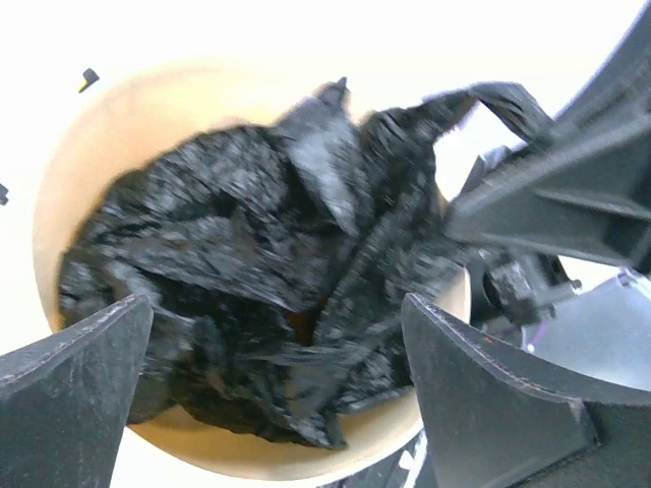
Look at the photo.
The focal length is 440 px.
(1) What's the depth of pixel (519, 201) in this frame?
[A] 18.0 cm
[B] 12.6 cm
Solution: A
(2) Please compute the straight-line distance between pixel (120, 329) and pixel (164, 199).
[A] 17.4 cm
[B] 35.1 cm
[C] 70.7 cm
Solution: A
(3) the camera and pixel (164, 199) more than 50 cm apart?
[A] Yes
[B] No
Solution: B
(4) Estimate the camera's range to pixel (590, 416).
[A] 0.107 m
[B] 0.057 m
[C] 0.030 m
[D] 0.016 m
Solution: B
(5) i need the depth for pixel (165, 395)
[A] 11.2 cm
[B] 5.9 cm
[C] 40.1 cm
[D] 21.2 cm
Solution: D
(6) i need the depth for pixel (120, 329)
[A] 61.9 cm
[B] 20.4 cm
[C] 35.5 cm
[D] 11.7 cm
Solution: D
